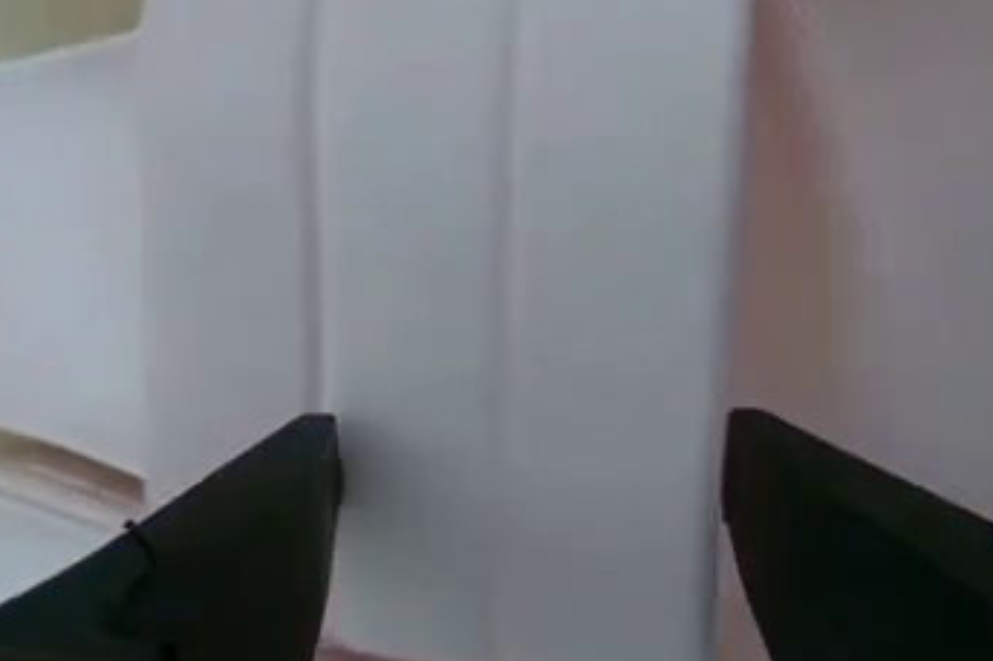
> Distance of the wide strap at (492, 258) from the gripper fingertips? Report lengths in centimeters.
2.3 cm.
